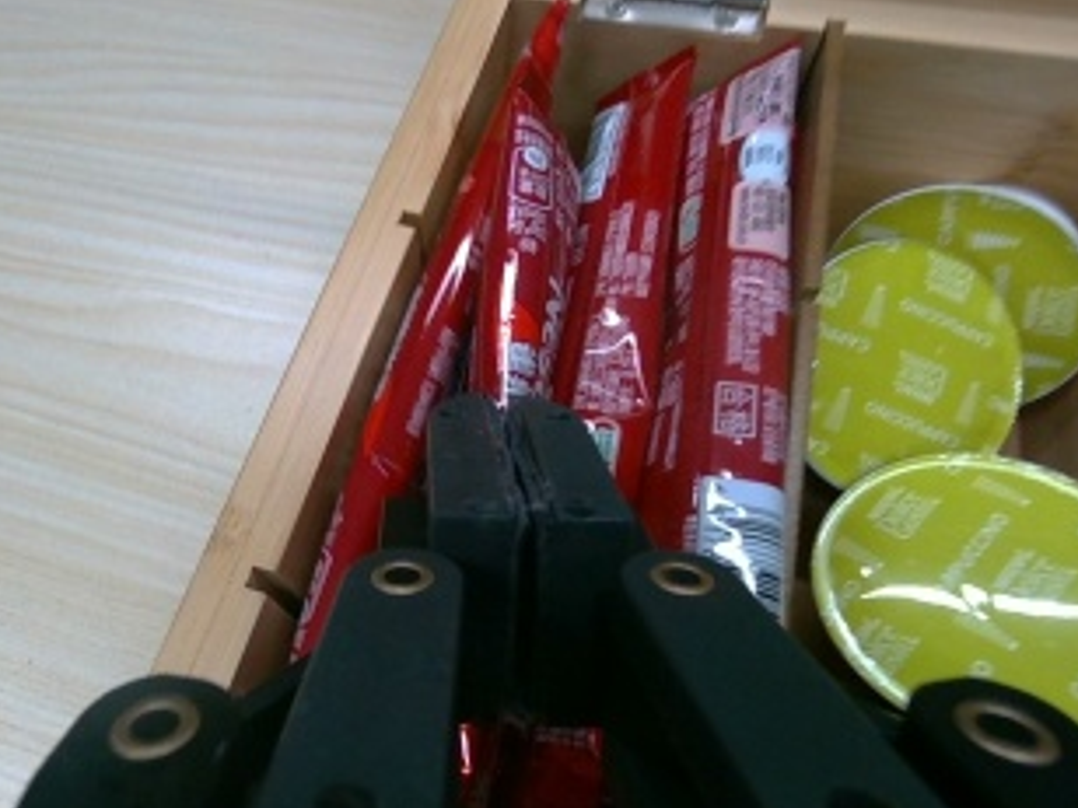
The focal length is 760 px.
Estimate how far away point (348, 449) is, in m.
0.125
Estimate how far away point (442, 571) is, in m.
0.071
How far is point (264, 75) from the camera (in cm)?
27.8
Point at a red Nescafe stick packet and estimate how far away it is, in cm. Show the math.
Pixel: (607, 376)
Opposite edges: (580, 263), (667, 275)
Span in the image = sqrt((667 - 580)^2 + (275 - 263)^2) = 88 px
Actual span ≈ 1.6 cm
Distance from the camera = focal length * actual span / span in the image = 760 * 1.6 / 88 = 13.8 cm
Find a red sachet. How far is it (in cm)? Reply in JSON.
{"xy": [708, 508], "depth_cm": 10.7}
